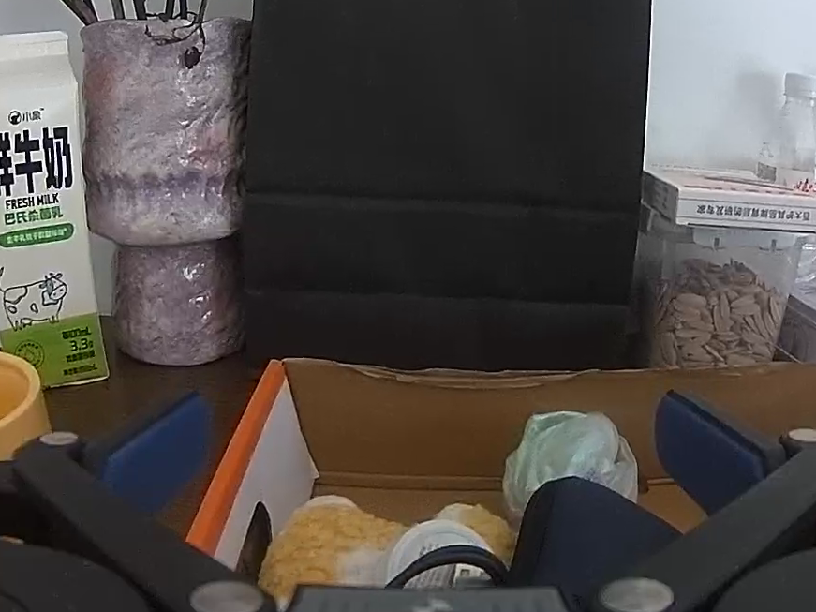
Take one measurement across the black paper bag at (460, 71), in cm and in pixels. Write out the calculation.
Real span ≈ 24.8 cm
Endpoints: (251, 61), (646, 81)
Span in the image = √((646 − 251)² + (81 − 61)²) = 396 px
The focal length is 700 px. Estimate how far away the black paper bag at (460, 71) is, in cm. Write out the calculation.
Distance from the camera = focal length × real span ÷ span in the image = 700 × 24.8 ÷ 396 = 43.8 cm
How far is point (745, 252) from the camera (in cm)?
43.3
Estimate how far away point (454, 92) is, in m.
0.430
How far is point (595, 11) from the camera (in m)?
0.411
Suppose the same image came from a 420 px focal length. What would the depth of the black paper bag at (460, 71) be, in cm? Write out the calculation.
Distance from the camera = focal length × real span ÷ span in the image = 420 × 24.8 ÷ 396 = 26.3 cm
